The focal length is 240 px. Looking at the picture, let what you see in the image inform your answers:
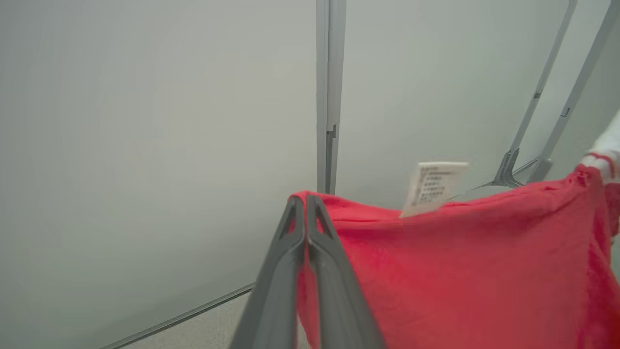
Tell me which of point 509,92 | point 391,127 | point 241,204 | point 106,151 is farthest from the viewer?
point 509,92

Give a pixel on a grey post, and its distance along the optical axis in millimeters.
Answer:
[329,72], 524 millimeters

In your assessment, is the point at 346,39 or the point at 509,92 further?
the point at 509,92

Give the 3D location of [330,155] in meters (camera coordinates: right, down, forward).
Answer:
(0.055, -0.079, 0.637)

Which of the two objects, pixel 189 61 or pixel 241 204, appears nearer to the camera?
pixel 189 61

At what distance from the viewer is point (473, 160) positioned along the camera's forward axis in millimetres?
990

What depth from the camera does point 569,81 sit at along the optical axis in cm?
85.8

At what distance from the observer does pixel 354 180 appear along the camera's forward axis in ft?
2.372

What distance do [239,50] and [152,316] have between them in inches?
25.14

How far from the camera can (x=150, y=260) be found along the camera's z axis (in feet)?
1.663

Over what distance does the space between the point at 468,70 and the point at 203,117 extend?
2.579ft

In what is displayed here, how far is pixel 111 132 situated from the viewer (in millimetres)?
376

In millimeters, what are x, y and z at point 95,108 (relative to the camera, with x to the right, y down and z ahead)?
(-328, -117, 352)

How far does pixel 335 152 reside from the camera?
0.638 meters

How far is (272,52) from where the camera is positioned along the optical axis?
1.443 ft

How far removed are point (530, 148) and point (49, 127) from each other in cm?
159.4

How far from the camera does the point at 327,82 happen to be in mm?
530

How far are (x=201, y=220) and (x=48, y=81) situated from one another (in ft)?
1.091

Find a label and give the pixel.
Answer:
(436,186)
